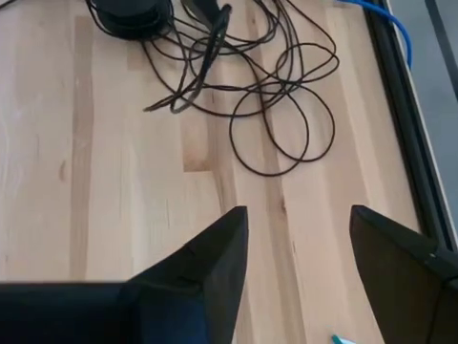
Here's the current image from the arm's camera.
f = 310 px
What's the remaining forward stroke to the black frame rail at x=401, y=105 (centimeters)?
24.0 centimeters
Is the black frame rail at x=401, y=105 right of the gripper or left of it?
Right
